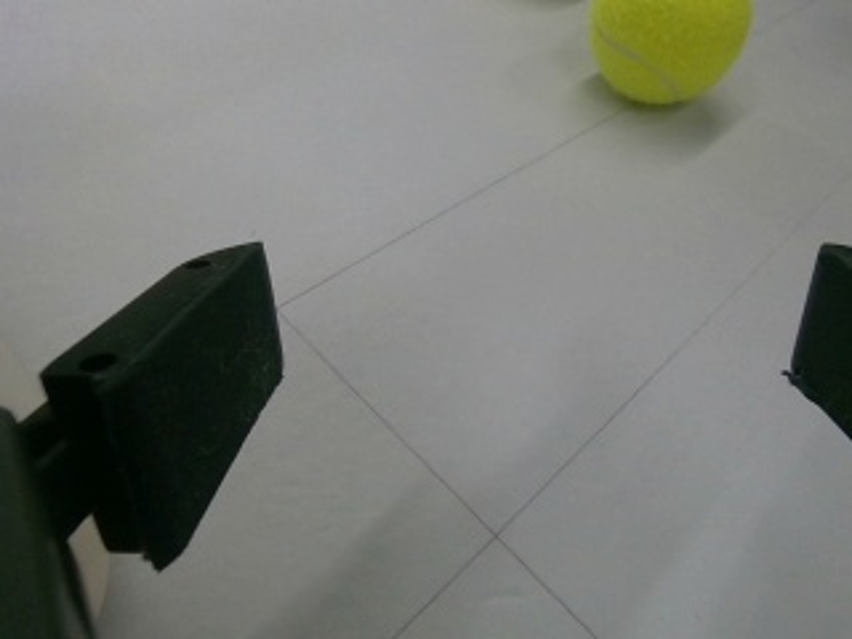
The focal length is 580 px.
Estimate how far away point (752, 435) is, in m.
0.155
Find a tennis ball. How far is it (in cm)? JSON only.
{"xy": [666, 43], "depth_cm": 22.3}
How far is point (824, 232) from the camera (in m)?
0.216
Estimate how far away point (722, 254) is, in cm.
20.2
